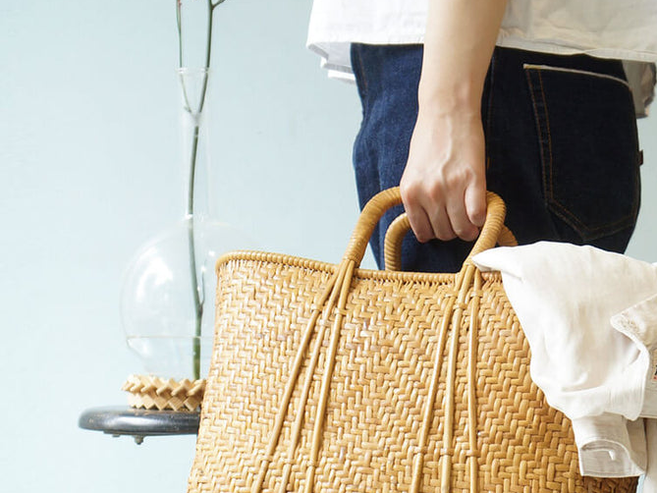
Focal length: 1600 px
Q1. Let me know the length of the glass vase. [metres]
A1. 0.37 metres

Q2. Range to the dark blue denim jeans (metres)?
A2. 1.42 metres

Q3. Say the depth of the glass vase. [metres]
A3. 1.89 metres

